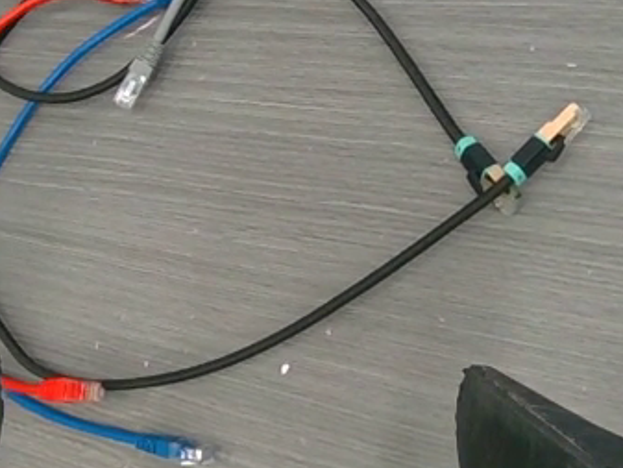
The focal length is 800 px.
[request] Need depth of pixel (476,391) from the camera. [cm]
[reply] Around 13.8 centimeters.
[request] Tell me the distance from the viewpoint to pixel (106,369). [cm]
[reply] Estimated at 43.7 centimeters.
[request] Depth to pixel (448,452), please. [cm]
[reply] Pixel (448,452) sits about 37.0 centimeters away.
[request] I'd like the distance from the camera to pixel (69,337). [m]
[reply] Looks like 0.451 meters.
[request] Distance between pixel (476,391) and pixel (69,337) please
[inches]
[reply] I'd say 14.1 inches.
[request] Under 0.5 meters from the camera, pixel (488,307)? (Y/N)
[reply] Y.
